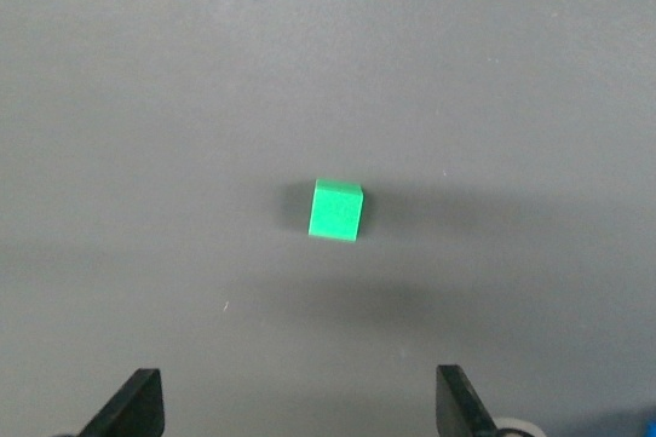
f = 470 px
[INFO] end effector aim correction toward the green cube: right: 0.6 in and up: 2.1 in
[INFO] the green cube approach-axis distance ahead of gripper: 7.1 in
